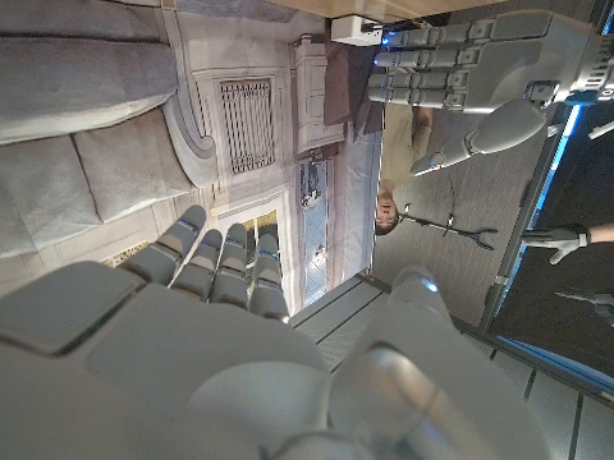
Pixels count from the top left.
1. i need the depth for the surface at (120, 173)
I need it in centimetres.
49.9 centimetres.
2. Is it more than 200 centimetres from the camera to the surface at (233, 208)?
No.
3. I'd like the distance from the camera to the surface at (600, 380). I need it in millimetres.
1256 millimetres.
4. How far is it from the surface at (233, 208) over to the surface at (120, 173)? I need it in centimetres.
26.0 centimetres.
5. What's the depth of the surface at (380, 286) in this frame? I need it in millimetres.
1949 millimetres.
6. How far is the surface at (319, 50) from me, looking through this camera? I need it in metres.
0.744 metres.
